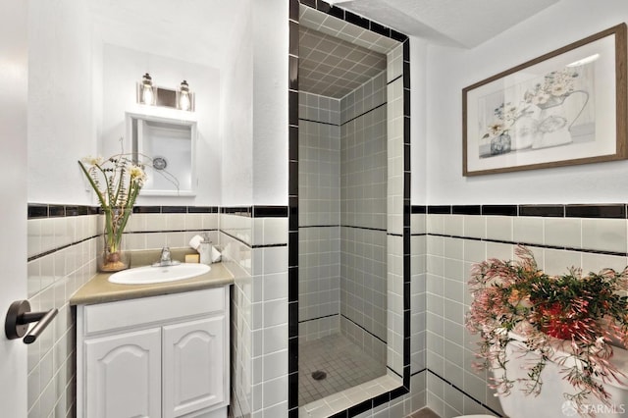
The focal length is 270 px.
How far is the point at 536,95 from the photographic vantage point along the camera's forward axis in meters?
1.19

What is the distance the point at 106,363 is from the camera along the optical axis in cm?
127

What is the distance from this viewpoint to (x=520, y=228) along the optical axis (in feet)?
4.04

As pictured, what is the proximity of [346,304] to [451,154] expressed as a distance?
64.3 inches

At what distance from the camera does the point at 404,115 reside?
162cm

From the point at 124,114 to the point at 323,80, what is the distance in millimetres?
1466

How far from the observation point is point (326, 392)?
1.77m

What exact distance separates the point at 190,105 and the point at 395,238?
5.57ft

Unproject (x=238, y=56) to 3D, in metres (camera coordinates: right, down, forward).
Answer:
(-0.42, -0.84, 1.50)

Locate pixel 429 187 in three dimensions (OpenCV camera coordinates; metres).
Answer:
(0.71, -0.13, 1.67)

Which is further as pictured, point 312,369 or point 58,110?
point 312,369

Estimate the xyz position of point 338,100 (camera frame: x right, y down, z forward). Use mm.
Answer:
(235, -1059, 2652)

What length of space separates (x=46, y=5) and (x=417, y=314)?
225cm

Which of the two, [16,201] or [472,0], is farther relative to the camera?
[472,0]

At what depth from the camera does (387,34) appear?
1.53 metres

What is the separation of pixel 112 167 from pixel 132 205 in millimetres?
292

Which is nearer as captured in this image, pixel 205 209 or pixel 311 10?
pixel 311 10

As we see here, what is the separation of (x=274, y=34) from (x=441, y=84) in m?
1.00

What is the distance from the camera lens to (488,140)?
1364 millimetres

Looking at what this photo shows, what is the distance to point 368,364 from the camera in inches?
82.9

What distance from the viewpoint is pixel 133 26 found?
5.32 ft

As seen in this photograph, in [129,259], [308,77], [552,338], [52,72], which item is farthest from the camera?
[308,77]

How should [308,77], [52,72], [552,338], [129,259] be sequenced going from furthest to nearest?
[308,77] → [129,259] → [52,72] → [552,338]
